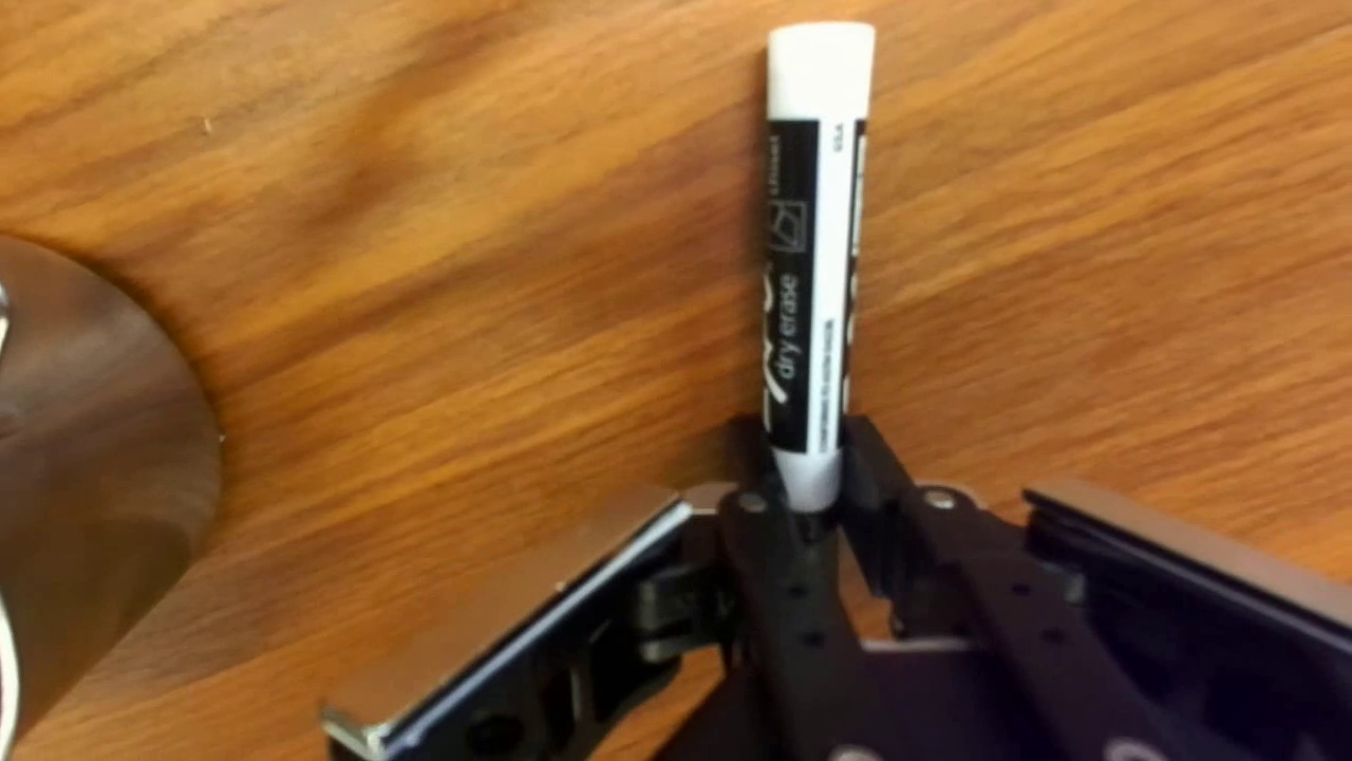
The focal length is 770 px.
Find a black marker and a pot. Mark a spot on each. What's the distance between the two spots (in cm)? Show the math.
Black marker: at (810, 285), depth ≈ 14.0 cm
Pot: at (100, 466), depth ≈ 12.8 cm
Offset across the image ≈ 12.3 cm
Depth offset = 14.0 − 12.8 = 1.2 cm
Straight-line distance = √(offset across the image² + depth offset²) = √(12.3² + 1.2²) = 12.4 cm
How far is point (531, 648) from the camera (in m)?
0.093
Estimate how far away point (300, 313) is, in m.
0.160
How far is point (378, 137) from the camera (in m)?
0.150
